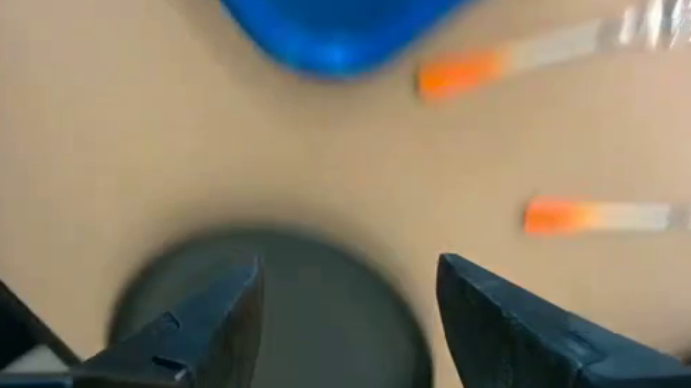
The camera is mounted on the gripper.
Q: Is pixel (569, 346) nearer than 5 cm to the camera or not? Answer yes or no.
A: No
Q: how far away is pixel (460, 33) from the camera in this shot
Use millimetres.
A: Roughly 296 mm
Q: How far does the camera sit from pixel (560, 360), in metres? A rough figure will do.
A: Roughly 0.06 m
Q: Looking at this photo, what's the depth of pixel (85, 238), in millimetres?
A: Roughly 349 mm
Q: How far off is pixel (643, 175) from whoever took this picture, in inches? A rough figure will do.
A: Roughly 12 in
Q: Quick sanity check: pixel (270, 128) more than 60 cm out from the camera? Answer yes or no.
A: No
